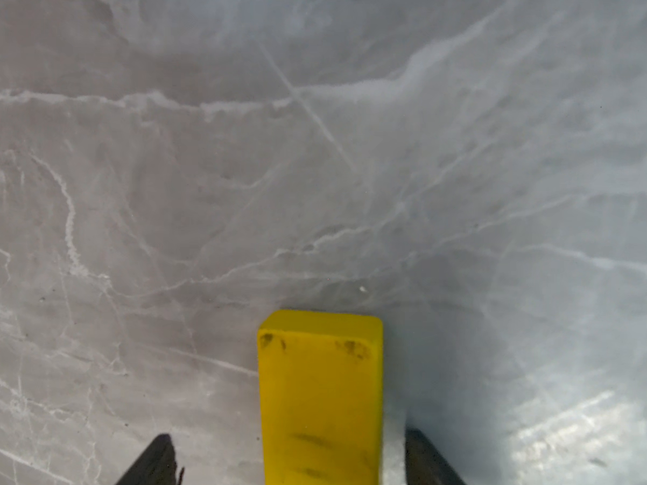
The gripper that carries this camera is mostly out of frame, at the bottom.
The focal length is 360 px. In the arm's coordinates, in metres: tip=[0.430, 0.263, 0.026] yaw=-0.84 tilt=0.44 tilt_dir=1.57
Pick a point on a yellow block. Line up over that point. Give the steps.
Yellow block: at (322, 435)
Where the gripper would land: (292, 454)
Offset right in the picture: about 0.009 m
Offset up in the picture: about 0.009 m
Picture right, in the arm's axes = (cos(yaw), sin(yaw)) = (cos(-0.84), sin(-0.84)) = (0.667, -0.745)
Picture up, in the arm's axes = (-sin(yaw), cos(yaw)) = (0.745, 0.667)
Move = offset right * picture right + offset up * picture up = 0.009 * (0.667, -0.745) + 0.009 * (0.745, 0.667) = (0.013, -0.001) m
Goal = tip + move = (0.430, 0.263) + (0.013, -0.001) = (0.443, 0.262) m
Length of the move = sqrt(0.013^2 + (-0.001)^2) = 0.013 m
Lined up already (within 0.02 m)? 0.013 < 0.02, so yes
